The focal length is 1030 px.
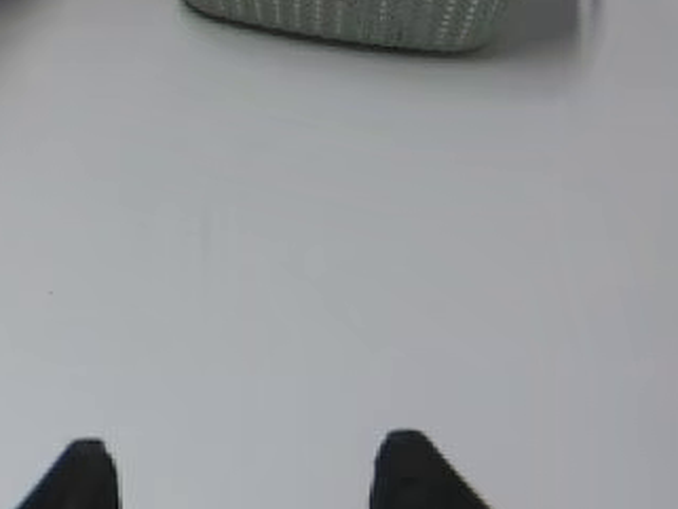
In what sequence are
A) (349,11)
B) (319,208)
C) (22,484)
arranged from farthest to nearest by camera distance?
(349,11) > (319,208) > (22,484)

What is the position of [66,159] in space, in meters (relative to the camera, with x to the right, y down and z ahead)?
(-0.121, -0.042, 0.454)

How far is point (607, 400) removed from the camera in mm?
394

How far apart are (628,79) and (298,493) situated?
277mm

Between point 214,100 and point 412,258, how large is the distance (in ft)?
0.420

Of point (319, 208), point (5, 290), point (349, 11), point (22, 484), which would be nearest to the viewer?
point (22, 484)

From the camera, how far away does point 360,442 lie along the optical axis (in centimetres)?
37.3

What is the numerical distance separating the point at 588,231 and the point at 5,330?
244mm

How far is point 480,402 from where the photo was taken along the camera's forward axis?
1.275ft

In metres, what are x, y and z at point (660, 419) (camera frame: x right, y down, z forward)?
(0.117, 0.061, 0.390)

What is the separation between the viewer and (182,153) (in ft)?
1.515

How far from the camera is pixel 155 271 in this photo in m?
0.416

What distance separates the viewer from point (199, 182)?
45.1 centimetres

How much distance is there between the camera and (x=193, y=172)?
1.494 feet

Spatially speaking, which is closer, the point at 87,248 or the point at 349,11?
the point at 87,248

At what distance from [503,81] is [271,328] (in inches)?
7.38

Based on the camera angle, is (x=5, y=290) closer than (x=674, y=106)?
Yes

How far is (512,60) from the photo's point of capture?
0.522 meters

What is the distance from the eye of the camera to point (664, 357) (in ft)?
1.341

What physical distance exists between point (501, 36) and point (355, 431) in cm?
24.5

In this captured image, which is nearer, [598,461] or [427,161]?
[598,461]

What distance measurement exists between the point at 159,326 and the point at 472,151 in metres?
0.169

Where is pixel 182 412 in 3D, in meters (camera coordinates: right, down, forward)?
(-0.057, 0.058, 0.374)
